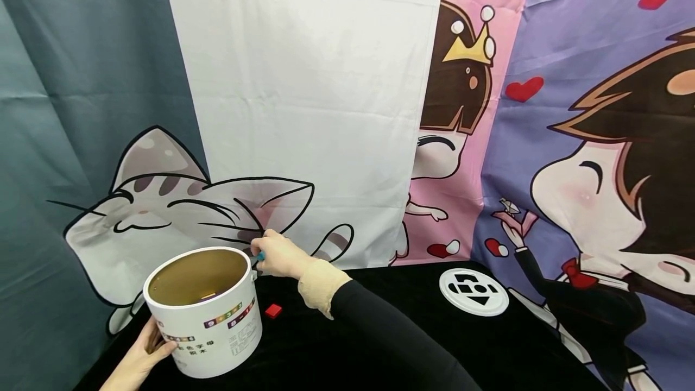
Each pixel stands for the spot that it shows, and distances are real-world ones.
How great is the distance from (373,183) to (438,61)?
0.34 meters

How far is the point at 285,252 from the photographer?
0.44 m

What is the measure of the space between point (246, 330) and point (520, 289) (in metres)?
0.70

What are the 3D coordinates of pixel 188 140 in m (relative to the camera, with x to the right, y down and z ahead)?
(-0.358, -0.137, 0.564)

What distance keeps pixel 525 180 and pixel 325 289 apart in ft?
1.83

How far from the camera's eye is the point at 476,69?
58.8 cm

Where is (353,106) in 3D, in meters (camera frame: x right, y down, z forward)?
(0.010, -0.226, 0.572)

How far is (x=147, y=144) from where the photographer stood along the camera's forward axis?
0.56 m

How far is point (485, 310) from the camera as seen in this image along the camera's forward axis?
65.6 cm

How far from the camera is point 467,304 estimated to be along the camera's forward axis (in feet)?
2.21

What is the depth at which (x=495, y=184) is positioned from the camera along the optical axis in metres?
0.69

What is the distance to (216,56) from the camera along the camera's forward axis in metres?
0.49

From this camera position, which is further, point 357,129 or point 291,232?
point 291,232

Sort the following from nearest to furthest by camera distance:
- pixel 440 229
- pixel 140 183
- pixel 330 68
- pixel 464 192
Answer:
pixel 330 68 → pixel 140 183 → pixel 464 192 → pixel 440 229

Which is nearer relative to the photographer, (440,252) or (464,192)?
(464,192)

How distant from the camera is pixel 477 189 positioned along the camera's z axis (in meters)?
0.70

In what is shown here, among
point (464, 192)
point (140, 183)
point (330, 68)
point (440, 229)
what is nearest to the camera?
point (330, 68)

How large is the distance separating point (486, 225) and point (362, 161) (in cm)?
45.0

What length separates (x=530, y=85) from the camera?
1.820 feet

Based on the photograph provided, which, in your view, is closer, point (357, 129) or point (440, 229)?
point (357, 129)

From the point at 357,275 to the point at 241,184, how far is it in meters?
0.48

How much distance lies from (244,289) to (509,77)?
0.77m

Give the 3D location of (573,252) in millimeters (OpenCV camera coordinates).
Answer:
(473, 132, 534)
